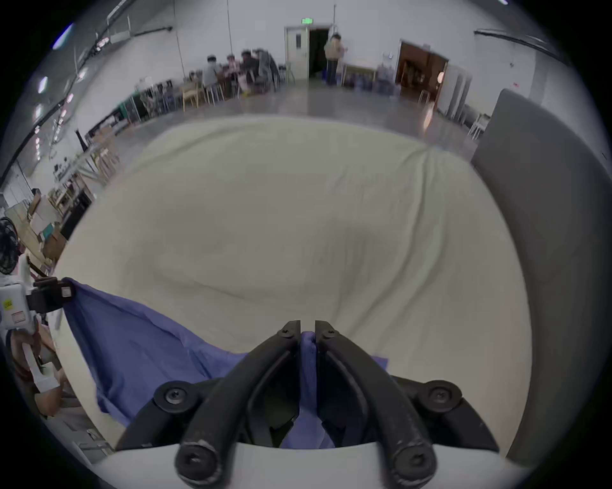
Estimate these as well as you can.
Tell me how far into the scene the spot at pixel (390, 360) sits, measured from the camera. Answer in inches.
Its depth is about 9.3 inches.
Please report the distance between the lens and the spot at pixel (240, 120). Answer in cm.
It's 75.6 centimeters away.
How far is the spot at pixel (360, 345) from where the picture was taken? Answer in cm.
25.4 centimeters.
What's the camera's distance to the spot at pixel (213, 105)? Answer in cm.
That's 302.3 centimeters.
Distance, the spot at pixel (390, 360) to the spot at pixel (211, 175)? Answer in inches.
25.4 inches
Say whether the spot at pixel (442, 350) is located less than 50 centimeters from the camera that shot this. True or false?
True
